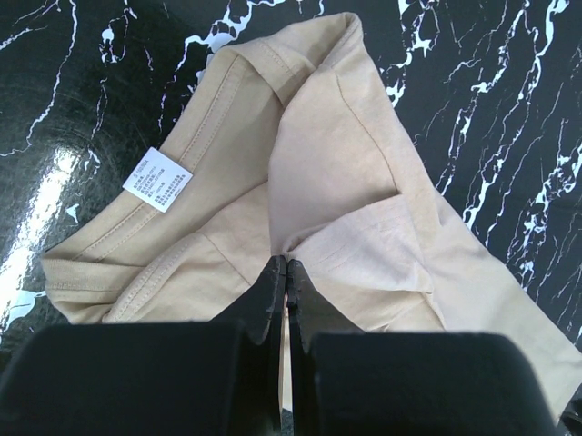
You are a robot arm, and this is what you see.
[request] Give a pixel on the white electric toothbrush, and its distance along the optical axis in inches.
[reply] I can't tell, because I don't see any white electric toothbrush.
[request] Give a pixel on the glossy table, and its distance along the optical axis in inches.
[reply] column 48, row 204, 8.1 inches
